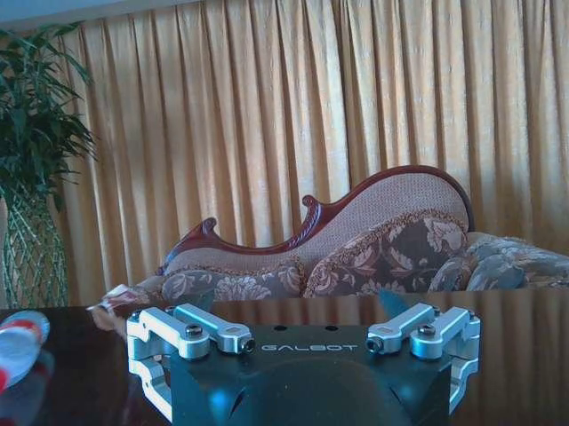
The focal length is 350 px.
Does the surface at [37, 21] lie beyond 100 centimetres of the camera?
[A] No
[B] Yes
B

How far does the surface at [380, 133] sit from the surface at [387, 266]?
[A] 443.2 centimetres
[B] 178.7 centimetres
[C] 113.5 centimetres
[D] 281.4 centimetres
C

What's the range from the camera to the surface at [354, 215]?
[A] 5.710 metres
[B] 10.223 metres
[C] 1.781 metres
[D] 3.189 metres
C

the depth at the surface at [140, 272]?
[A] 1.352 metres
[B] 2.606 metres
B

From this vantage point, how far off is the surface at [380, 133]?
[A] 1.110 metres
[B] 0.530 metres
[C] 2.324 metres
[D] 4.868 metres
C

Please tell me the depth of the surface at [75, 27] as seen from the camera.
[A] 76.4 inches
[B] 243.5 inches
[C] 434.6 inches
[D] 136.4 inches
A

